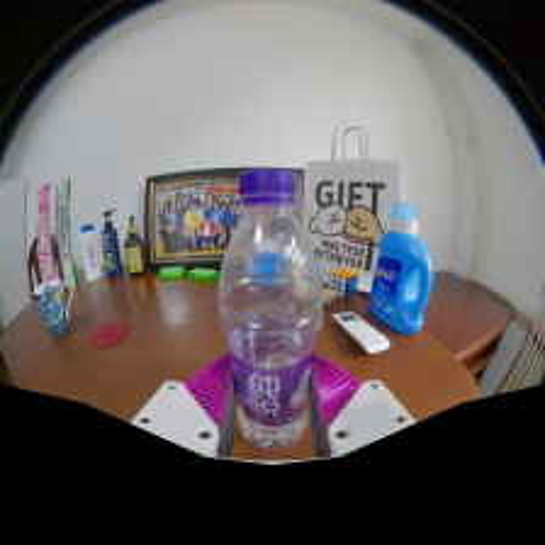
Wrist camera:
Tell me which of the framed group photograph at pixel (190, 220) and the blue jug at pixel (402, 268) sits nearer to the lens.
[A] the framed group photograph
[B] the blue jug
B

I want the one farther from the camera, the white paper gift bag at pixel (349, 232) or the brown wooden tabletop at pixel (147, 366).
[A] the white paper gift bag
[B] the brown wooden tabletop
A

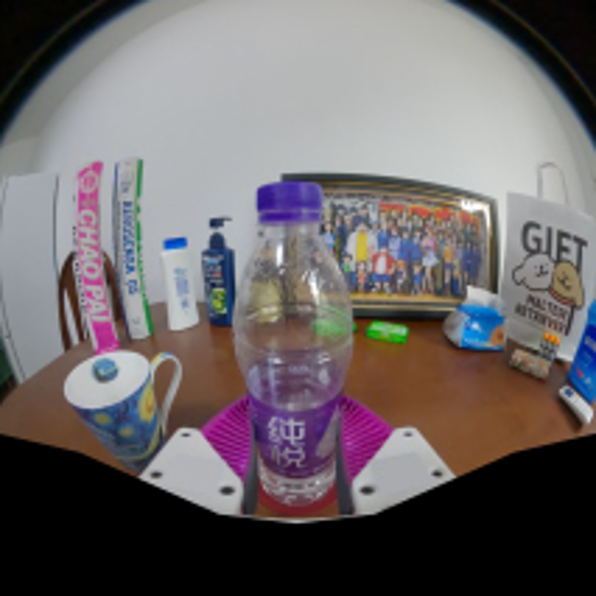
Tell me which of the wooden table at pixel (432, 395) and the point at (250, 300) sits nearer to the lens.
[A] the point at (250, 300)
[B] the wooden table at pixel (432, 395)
A

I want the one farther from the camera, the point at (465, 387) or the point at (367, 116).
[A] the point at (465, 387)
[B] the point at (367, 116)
B

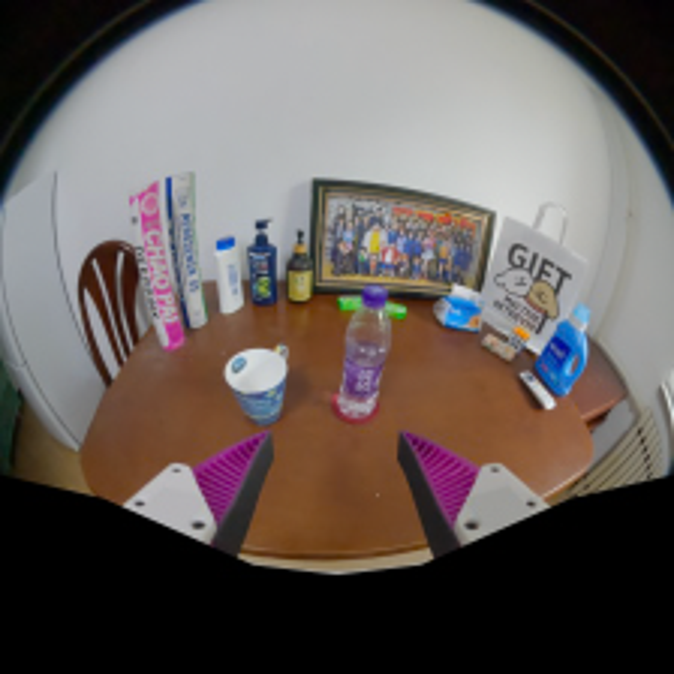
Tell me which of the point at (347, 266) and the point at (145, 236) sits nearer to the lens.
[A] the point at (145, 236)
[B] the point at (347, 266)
A

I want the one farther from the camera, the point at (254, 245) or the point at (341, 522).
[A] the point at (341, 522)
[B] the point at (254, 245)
B

